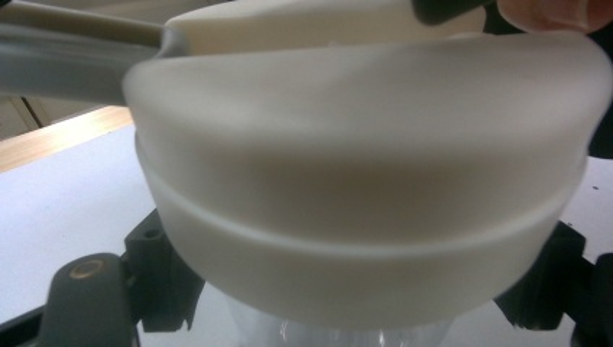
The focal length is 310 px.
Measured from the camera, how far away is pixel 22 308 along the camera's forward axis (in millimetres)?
136

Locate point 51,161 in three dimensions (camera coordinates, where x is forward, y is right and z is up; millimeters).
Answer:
(223, -183, 9)

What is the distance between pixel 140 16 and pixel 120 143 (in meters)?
1.224

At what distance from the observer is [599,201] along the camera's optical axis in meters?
0.193

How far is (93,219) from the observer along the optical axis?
0.180 m

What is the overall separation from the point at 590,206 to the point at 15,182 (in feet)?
1.198

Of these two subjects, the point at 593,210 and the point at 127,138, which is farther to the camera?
the point at 127,138

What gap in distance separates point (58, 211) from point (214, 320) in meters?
0.127

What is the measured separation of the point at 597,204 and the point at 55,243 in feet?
1.030

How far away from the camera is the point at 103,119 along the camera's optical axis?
0.317 metres

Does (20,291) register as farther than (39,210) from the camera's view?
No

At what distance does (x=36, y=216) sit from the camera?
0.596 ft

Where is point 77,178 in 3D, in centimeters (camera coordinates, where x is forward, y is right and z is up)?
(20.8, -15.4, -0.3)

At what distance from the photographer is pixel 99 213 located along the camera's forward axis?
0.183 meters

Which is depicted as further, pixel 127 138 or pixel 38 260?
pixel 127 138

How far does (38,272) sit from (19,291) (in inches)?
0.39

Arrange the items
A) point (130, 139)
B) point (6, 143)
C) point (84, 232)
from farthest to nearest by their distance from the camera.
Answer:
point (6, 143)
point (130, 139)
point (84, 232)

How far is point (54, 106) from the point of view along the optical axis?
114.1 centimetres

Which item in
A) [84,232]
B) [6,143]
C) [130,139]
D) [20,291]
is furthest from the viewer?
[6,143]

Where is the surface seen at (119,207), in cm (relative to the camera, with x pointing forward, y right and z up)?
(18.8, -11.3, -2.0)

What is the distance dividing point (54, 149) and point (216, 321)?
0.250 meters

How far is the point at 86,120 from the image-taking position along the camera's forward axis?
0.315m

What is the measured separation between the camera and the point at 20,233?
171 mm
